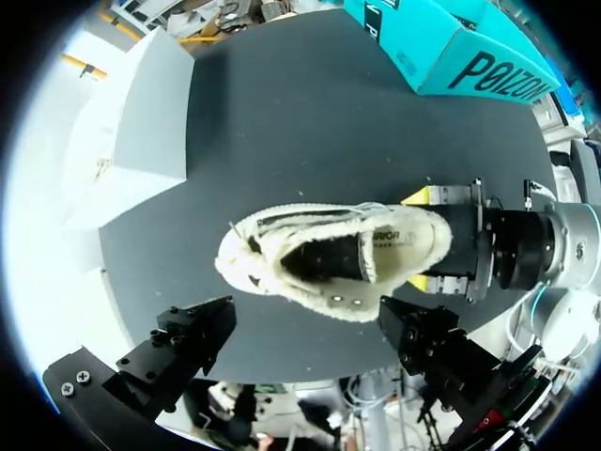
**Question:** Next, the distance between the spot at pixel (x=318, y=304) and the spot at pixel (x=371, y=134). (Unit: millimetres) Leave out the unit.
**Answer:** 212

**Question:** Give the depth of the spot at pixel (x=344, y=396) relative to the camera. (Unit: millimetres) Leave out the unit.
**Answer:** 748

**Question:** The spot at pixel (x=371, y=134) vs the spot at pixel (x=437, y=225): is the first one farther from the camera?
**Answer:** Yes.

**Question:** does the spot at pixel (x=320, y=329) exceed 100 mm in distance from the camera
**Answer:** Yes.

**Question:** Work out how far the spot at pixel (x=420, y=231) is from the camera's viewpoint. (Unit: millimetres) Leave out the unit.
**Answer:** 202

**Question:** Depth reading at the spot at pixel (x=318, y=304), in millimetres? Leave out the unit.
**Answer:** 157

**Question:** Estimate how far from the lens the spot at pixel (x=425, y=281) is. (Unit: millimetres) Leave out the unit.
**Answer:** 189

